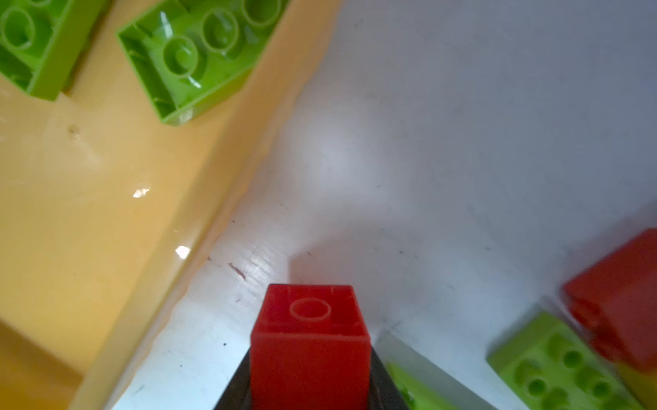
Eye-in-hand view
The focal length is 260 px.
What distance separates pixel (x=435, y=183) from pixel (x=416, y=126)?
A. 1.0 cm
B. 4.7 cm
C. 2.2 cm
C
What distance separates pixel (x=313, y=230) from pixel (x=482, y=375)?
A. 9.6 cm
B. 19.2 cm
A
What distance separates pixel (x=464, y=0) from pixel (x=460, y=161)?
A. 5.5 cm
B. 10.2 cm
A
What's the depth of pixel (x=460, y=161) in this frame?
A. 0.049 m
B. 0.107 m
B
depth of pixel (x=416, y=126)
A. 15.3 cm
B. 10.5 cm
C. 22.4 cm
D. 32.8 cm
B
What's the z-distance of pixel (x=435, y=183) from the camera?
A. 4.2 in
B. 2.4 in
A
